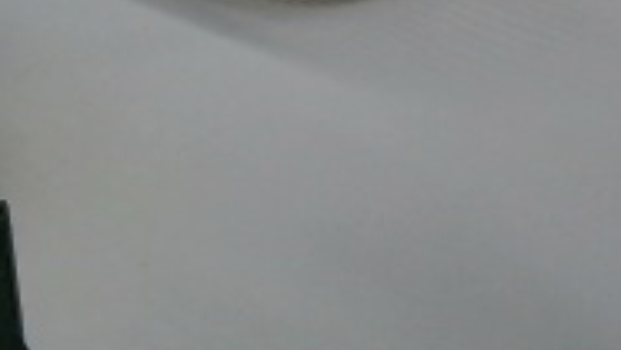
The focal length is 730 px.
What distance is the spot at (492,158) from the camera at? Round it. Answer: approximately 23 centimetres
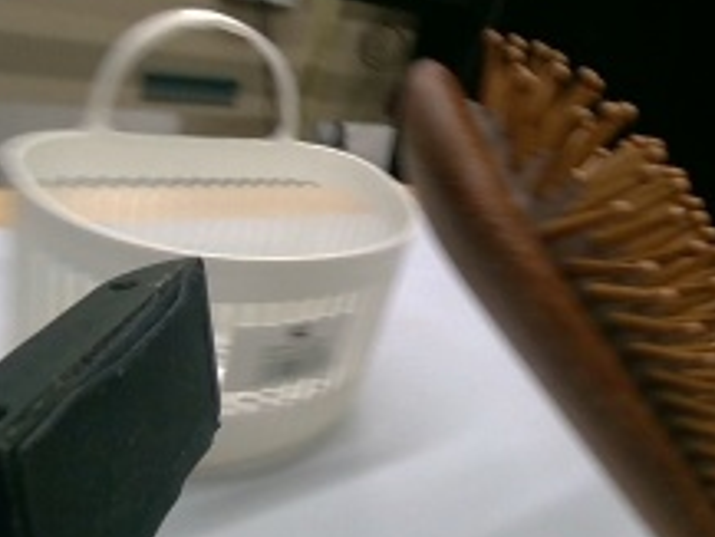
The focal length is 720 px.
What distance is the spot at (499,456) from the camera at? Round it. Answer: approximately 34 centimetres
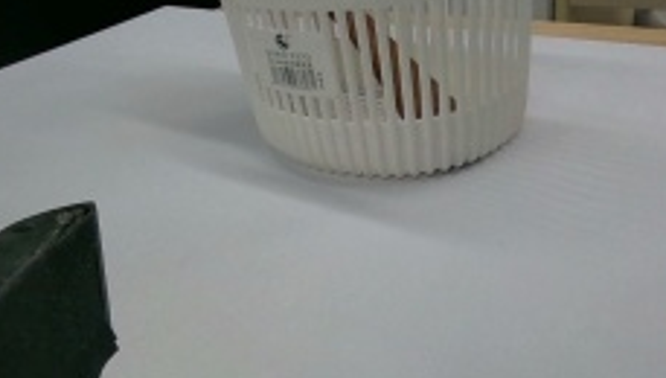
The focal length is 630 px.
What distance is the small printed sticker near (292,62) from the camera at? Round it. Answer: approximately 28 centimetres
